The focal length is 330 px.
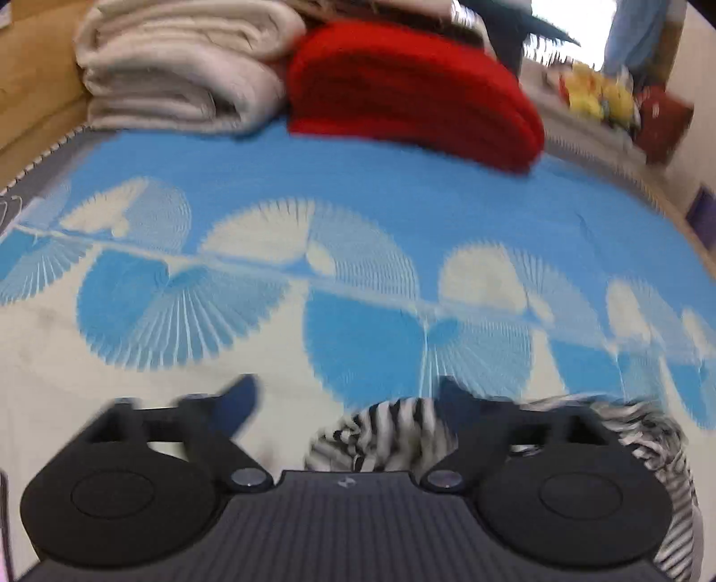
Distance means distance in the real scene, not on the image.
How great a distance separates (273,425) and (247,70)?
2.197ft

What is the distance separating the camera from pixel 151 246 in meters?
0.398

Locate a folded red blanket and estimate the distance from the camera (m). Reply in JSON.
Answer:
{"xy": [412, 90], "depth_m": 0.554}

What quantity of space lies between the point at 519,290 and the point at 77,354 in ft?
1.884

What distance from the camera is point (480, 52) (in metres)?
0.558

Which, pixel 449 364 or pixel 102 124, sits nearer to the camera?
pixel 449 364

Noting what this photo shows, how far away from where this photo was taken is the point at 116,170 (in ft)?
1.677

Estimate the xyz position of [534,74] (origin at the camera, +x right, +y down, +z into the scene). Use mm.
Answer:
(1037, -1301, 1342)

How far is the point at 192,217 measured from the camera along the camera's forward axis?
444 millimetres

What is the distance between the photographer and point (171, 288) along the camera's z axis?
0.360 m

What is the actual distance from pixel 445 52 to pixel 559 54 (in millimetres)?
1605

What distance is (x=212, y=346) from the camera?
0.322 m

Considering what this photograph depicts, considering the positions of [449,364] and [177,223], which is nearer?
[449,364]

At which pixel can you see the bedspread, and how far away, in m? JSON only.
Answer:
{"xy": [134, 349], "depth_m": 0.302}

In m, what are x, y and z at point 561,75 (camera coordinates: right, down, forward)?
(0.997, -1.090, 1.070)

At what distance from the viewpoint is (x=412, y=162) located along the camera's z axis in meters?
0.635

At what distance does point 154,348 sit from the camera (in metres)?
0.308

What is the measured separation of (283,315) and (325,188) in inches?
10.55

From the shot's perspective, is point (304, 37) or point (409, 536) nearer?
point (409, 536)
